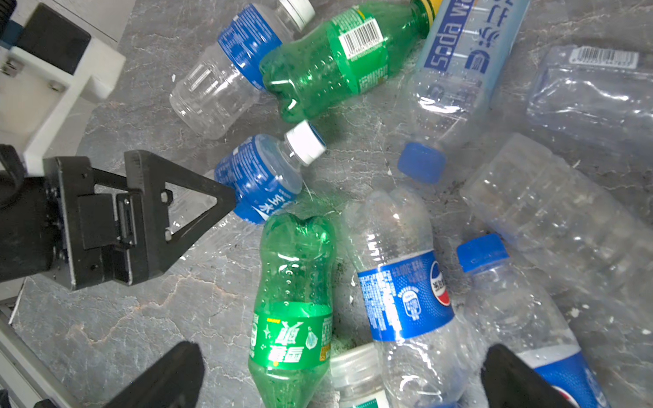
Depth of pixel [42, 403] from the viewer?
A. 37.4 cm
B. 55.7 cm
A
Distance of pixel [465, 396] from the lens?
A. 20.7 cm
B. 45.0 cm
A
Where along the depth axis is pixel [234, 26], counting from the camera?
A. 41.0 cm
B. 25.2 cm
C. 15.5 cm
B
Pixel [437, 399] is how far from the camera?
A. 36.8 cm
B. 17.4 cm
B
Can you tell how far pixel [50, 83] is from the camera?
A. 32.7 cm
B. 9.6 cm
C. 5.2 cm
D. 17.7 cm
D
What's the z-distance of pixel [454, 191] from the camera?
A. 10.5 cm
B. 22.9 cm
B
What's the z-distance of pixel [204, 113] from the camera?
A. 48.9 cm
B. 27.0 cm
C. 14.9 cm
B
